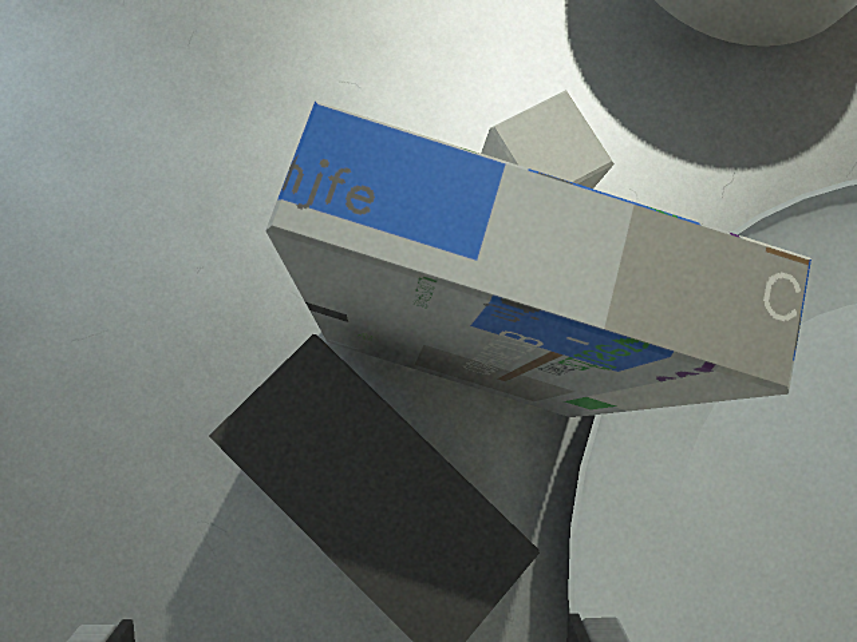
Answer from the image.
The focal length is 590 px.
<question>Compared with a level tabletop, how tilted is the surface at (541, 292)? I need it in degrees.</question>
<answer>0 deg</answer>
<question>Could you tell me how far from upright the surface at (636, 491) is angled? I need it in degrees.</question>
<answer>73 deg</answer>
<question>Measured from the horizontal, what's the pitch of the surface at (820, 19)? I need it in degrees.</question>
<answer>87 deg</answer>
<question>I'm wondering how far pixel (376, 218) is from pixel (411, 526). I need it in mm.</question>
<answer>69 mm</answer>
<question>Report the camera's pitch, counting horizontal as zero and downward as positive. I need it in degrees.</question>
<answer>78 deg</answer>
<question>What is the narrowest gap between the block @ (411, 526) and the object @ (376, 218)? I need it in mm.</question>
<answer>5 mm</answer>
